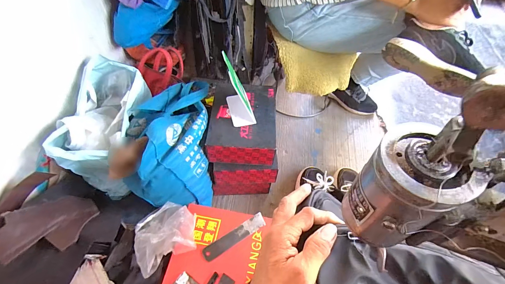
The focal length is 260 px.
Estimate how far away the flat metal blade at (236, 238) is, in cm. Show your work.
Opposite edges: (203, 257), (263, 218)
Physical span ≈ 15.9 cm
Apparent span = √((263 − 203)² + (257 − 218)²) = 72 px
Depth = focal length × physical span / apparent span = 260 × 15.9 / 72 = 57.4 cm
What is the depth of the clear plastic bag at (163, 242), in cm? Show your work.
Opposite edges: (134, 254), (195, 216)
Physical span ≈ 15.0 cm
Apparent span = √((195 − 134)² + (254 − 216)²) = 72 px
Depth = focal length × physical span / apparent span = 260 × 15.0 / 72 = 54.2 cm
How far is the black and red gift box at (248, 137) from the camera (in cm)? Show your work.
Opposite edges: (244, 84), (243, 164)
Physical span ≈ 20.7 cm
Apparent span = √((244 − 243)² + (164 − 84)²) = 80 px
Depth = focal length × physical span / apparent span = 260 × 20.7 / 80 = 67.3 cm
